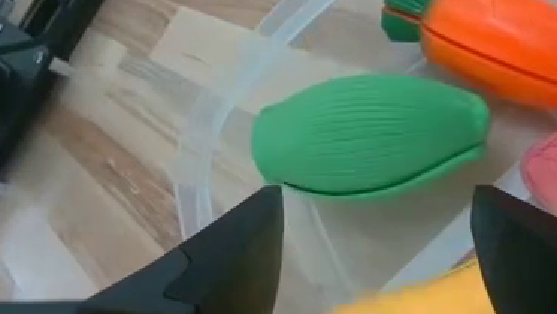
| estimated depth of pixel (214, 198) | 268 mm |
| depth at pixel (502, 225) | 87 mm |
| pixel (87, 159) distance from lens | 353 mm |
| pixel (170, 259)-pixel (67, 242) closer to camera | pixel (170, 259) |
| pixel (135, 192) range from camera | 310 mm |
| pixel (170, 259) / pixel (502, 225) distance | 58 mm |
| estimated 3D distance, pixel (67, 242) to pixel (214, 198) | 125 mm |
| pixel (438, 308) distance from viewpoint | 146 mm |
